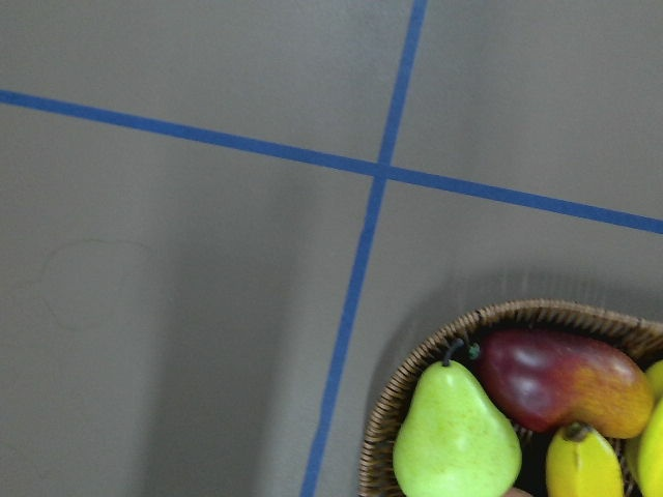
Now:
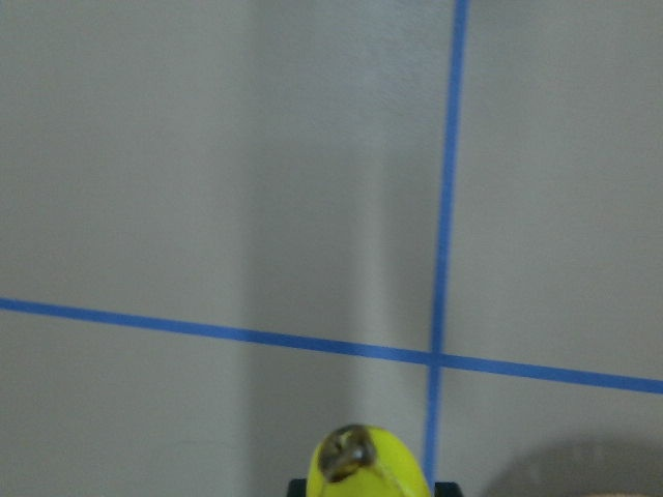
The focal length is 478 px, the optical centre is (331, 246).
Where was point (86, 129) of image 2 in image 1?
out of view
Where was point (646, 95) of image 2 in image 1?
out of view
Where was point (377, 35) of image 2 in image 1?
out of view
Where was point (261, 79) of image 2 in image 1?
out of view
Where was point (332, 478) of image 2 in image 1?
moved
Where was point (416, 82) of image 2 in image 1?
out of view
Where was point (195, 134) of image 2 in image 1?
out of view
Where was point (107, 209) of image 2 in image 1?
out of view
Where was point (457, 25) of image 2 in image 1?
out of view
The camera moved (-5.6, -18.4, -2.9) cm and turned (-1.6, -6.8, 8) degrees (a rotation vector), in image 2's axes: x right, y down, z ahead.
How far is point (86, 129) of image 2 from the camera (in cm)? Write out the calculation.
In image 1: out of view, so can't triangulate
Depth by eye ≈ 41.1 cm
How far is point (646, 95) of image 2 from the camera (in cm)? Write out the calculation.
In image 1: out of view, so can't triangulate
Depth by eye ≈ 35.0 cm
